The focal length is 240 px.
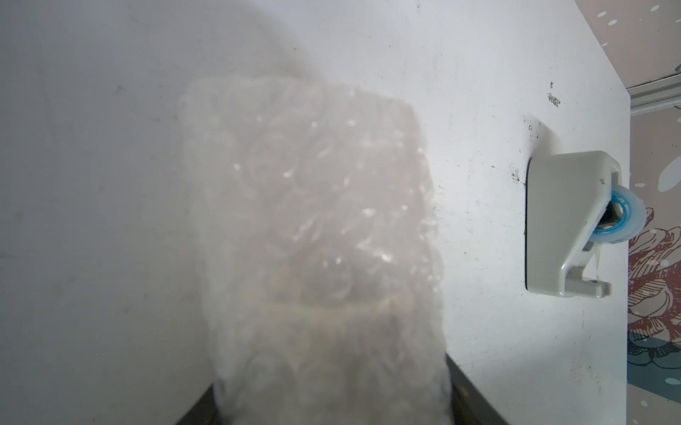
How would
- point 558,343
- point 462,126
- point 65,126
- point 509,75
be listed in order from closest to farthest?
1. point 65,126
2. point 462,126
3. point 509,75
4. point 558,343

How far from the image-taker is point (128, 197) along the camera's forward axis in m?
0.08

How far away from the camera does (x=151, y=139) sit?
7.9 cm

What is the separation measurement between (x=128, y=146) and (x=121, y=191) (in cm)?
1.4

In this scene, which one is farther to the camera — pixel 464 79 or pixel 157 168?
pixel 464 79

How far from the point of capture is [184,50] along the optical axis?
8.4 centimetres

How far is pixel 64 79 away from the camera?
69 millimetres

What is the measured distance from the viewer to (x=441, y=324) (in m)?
0.15

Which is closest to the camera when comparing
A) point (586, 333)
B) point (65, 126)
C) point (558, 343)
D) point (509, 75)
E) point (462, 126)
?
point (65, 126)

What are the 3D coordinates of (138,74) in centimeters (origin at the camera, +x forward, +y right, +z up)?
(7.8, -6.6, 4.1)

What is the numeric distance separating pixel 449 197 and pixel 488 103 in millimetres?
87

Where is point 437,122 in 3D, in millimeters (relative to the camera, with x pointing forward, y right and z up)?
(154, 64, 52)

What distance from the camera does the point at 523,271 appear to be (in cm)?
21.3

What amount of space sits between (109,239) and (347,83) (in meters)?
0.11

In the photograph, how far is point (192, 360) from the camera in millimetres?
85

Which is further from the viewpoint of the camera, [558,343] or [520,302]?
[558,343]

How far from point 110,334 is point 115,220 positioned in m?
0.03

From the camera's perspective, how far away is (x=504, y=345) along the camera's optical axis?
0.19m

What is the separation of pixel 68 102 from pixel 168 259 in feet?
0.17

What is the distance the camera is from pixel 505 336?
0.19 metres

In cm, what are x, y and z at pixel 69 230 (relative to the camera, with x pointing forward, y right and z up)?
(6.9, -7.9, -0.6)

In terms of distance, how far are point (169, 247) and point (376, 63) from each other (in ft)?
0.41

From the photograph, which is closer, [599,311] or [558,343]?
[558,343]
